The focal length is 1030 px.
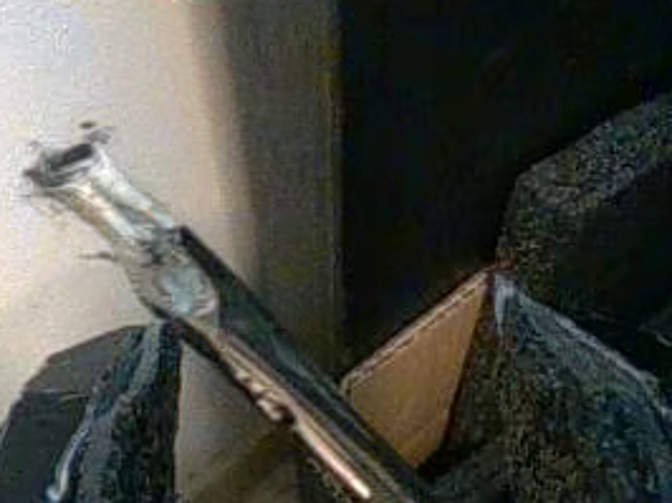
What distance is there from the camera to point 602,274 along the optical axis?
1.195 ft

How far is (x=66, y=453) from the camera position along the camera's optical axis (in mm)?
77

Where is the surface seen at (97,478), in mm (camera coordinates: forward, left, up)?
(76, 18, -17)

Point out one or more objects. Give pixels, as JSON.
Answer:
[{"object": "thin metal strip", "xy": [236, 339]}]

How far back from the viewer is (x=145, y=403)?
0.09m

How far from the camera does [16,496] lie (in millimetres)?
74

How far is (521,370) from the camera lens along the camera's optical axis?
0.344ft

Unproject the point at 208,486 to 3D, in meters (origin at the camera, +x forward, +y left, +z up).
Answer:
(0.746, 0.094, -0.171)

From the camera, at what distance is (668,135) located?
33.5 centimetres

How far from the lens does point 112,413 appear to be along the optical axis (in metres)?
0.08

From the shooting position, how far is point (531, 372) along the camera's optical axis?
0.332 feet
